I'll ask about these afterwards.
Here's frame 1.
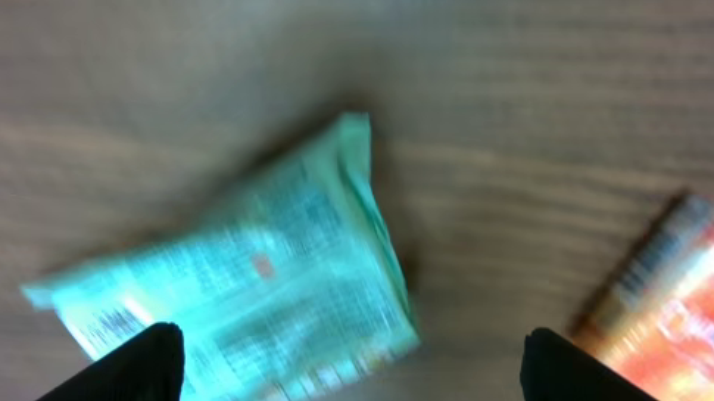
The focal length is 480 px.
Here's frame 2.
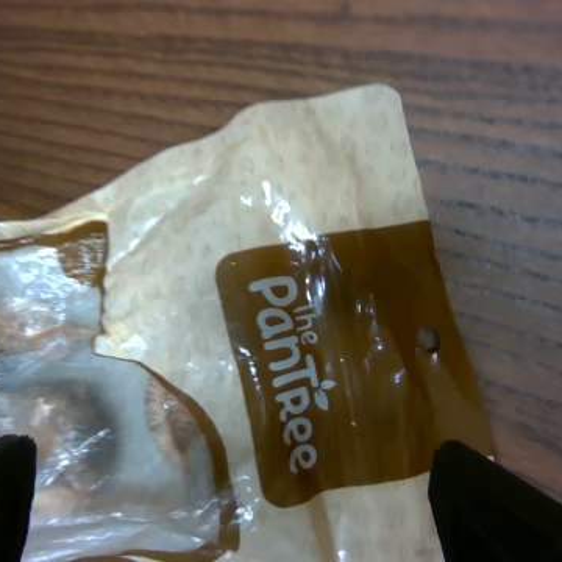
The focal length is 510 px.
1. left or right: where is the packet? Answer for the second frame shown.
left
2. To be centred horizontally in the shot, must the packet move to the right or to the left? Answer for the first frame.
left
